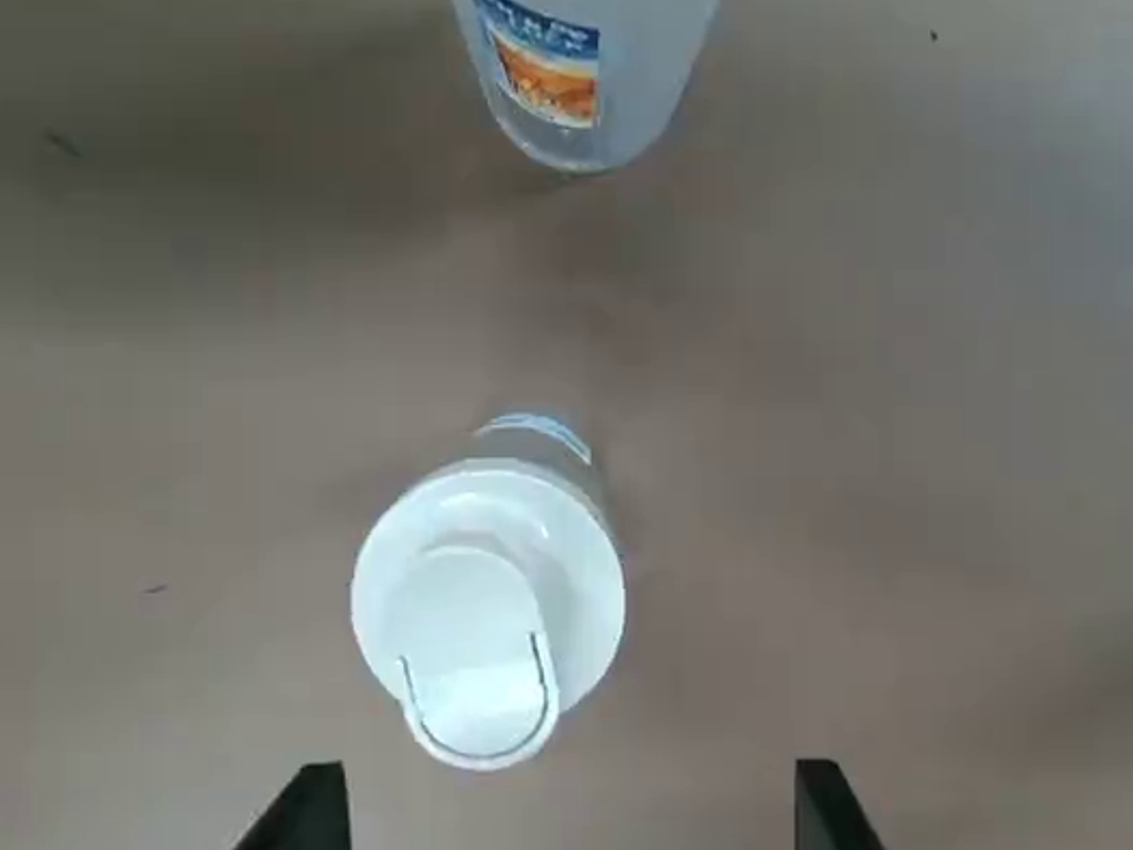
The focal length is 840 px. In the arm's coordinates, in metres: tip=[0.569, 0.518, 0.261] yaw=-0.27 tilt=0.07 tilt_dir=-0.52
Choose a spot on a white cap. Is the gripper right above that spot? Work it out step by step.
White cap: pixel (488, 590)
Where the gripper would land: (577, 709)
Error right in the picture ≈ -0.015 m
Error up in the picture ≈ 0.036 m
Picture right, in the arm's axes = (cos(yaw), sin(yaw)) = (cos(-0.27), sin(-0.27)) = (0.964, -0.267)
Picture up, in the arm's axes = (-sin(yaw), cos(yaw)) = (0.267, 0.964)
Move = error right × picture right + error up × picture up = -0.015 × (0.964, -0.267) + 0.036 × (0.267, 0.964) = (-0.005, 0.039) m
Goal = tip + move = (0.569, 0.518) + (-0.005, 0.039) = (0.564, 0.557) m
Distance to move = √((-0.005)² + 0.039²) = 0.039 m
Lined up (within 0.02 m)? 0.039 ≥ 0.02, so no
